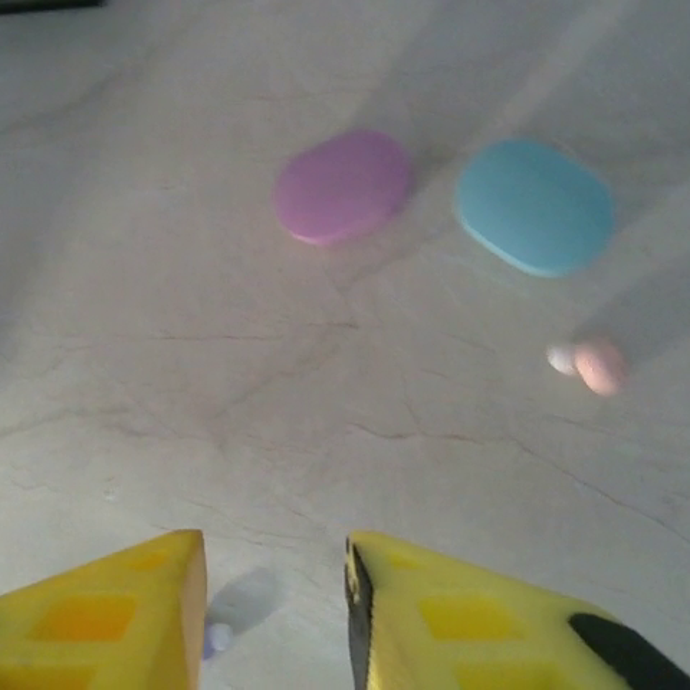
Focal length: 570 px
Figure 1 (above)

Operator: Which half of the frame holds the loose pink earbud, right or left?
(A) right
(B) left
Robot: (A) right
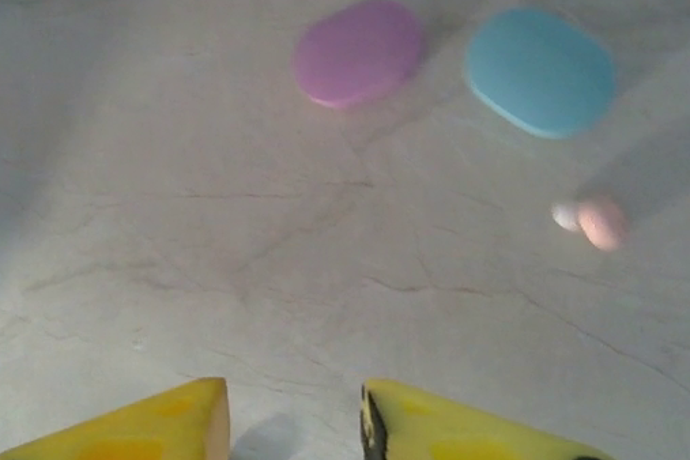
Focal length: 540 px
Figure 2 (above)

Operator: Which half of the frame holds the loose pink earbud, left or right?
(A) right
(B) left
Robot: (A) right
